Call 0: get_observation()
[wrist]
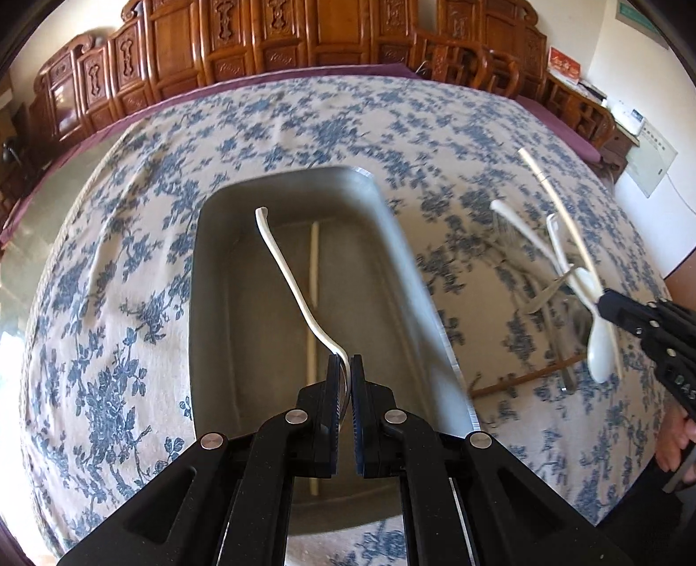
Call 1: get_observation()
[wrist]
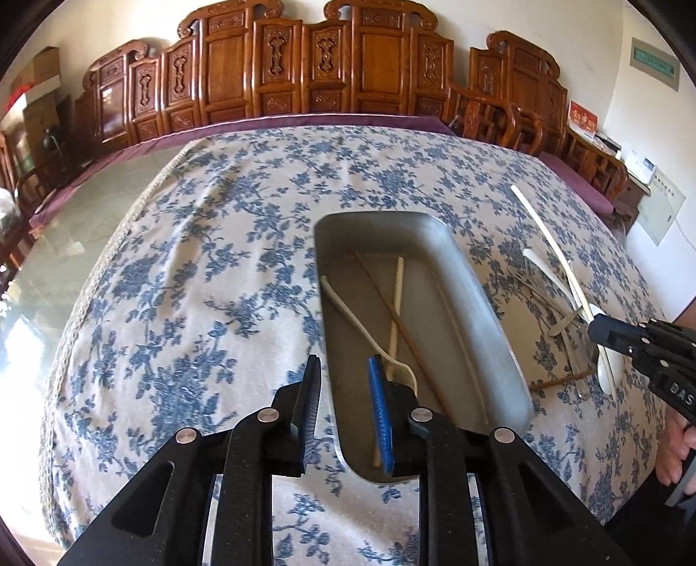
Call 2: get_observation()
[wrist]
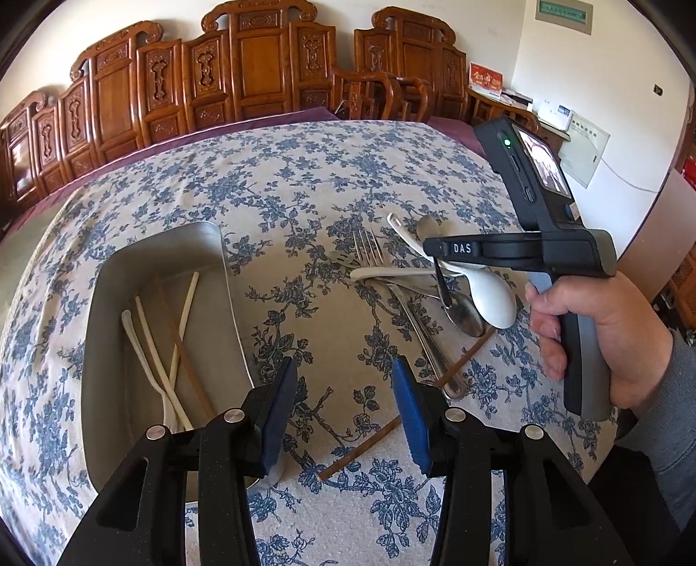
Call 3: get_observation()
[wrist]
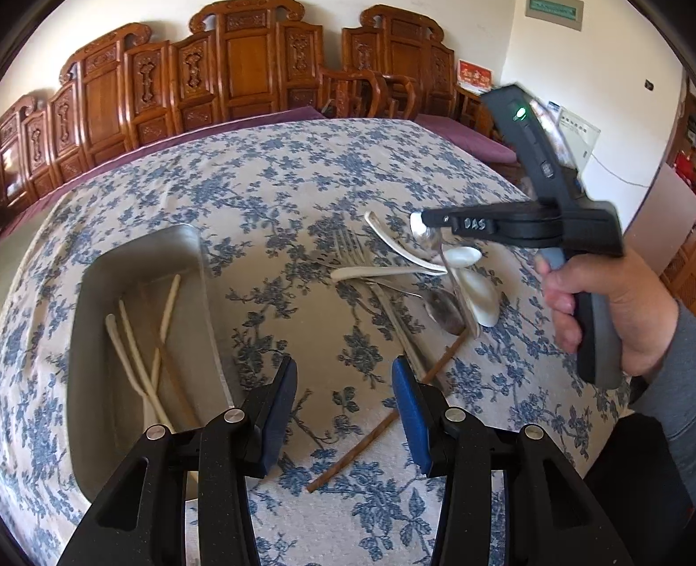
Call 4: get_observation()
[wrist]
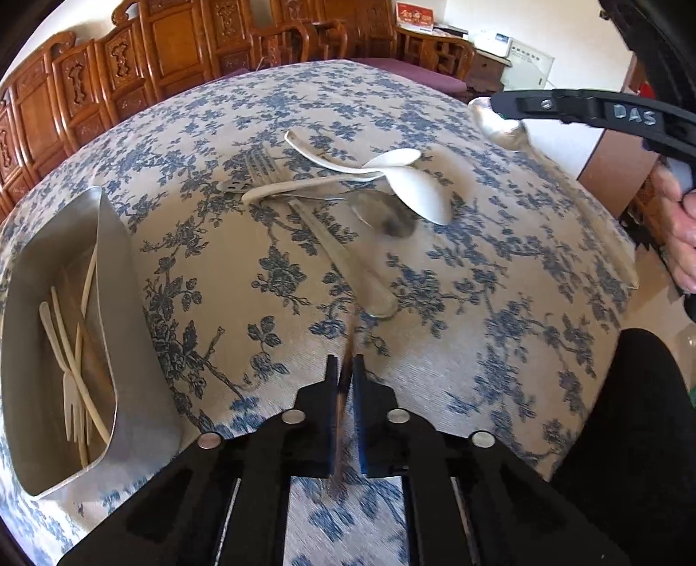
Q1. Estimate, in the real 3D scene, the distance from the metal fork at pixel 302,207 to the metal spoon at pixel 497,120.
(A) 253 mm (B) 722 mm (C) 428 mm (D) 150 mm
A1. D

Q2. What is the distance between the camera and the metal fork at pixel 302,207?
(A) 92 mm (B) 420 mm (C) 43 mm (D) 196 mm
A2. D

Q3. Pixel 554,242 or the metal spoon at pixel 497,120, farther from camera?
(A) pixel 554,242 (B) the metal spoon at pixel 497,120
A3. A

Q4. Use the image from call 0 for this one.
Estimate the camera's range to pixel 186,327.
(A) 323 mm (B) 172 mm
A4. B

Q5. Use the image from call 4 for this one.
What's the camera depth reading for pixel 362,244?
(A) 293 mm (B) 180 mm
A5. B

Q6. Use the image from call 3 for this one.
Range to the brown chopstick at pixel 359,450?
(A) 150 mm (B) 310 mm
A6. A

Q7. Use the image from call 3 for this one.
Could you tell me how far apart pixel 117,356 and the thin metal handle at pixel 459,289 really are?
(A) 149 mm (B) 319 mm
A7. B

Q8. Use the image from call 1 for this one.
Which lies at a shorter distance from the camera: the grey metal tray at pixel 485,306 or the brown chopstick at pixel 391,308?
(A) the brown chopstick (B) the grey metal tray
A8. B

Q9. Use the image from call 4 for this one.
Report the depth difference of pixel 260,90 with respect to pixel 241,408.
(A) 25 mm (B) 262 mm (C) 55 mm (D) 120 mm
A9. B

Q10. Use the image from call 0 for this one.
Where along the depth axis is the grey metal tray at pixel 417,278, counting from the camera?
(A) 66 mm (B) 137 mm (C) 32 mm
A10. B

